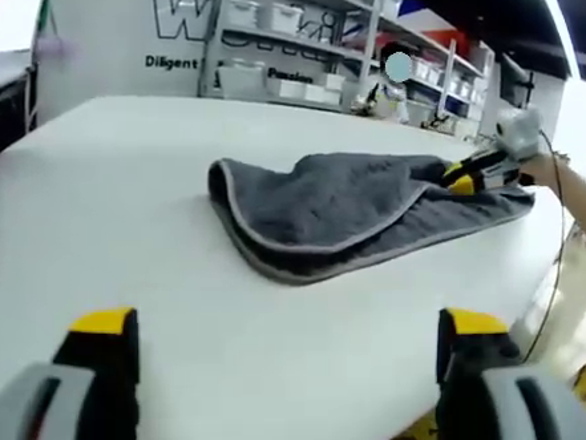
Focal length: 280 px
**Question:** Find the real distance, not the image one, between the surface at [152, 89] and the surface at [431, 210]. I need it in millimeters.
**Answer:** 2710 mm

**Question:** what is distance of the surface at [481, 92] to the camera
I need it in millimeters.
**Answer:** 3881 mm

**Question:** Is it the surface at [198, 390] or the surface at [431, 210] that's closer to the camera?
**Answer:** the surface at [198, 390]

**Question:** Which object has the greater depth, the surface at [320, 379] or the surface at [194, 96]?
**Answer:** the surface at [194, 96]

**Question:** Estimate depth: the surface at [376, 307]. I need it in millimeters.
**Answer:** 178 mm

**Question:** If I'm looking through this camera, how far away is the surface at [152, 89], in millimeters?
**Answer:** 2210 mm

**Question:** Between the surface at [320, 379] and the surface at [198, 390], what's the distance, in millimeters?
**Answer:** 59 mm

